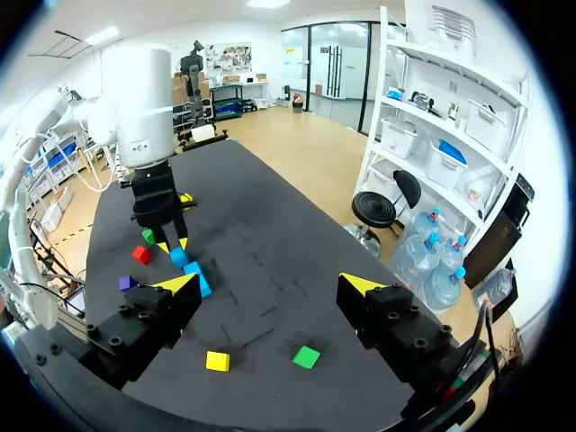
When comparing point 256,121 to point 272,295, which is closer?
point 272,295

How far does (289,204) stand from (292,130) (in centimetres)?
281.5

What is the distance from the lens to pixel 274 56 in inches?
137.05

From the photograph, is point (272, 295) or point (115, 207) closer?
point (272, 295)

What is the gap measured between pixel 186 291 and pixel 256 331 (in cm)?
25.0

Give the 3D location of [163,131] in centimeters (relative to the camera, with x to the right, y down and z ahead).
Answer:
(-16.2, -11.2, 22.3)

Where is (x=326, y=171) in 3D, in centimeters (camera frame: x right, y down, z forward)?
(56.7, -43.1, 205.9)

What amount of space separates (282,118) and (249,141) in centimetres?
128.8

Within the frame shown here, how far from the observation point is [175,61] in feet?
8.554

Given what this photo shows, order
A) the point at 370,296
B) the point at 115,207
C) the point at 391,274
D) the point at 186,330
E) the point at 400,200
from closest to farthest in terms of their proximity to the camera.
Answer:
the point at 370,296 < the point at 186,330 < the point at 391,274 < the point at 115,207 < the point at 400,200

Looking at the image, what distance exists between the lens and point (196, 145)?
2162 millimetres

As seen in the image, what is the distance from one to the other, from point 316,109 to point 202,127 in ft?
8.310

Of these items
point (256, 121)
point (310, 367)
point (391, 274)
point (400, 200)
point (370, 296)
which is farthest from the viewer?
point (256, 121)

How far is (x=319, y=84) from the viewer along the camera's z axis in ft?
10.515

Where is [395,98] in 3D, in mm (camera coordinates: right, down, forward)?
(850, -790, 979)

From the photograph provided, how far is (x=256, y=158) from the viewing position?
0.704 metres

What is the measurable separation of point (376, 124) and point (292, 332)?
1440 millimetres

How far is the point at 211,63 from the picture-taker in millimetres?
3094

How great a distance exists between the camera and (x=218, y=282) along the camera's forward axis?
0.344 meters

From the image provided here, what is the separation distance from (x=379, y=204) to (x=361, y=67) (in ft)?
9.172

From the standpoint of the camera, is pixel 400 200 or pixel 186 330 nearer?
pixel 186 330

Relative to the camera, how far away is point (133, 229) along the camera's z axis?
434mm

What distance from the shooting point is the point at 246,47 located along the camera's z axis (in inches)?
123.44
